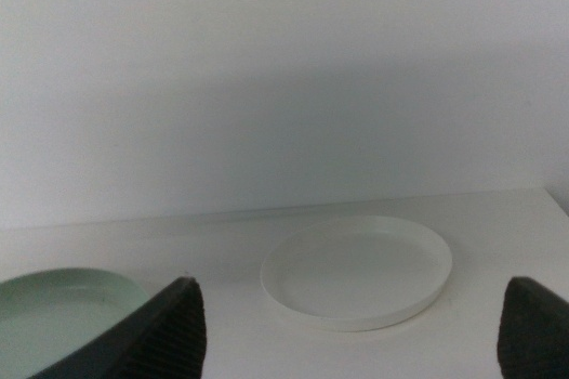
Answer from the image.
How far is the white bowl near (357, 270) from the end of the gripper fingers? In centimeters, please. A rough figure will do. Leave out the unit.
37

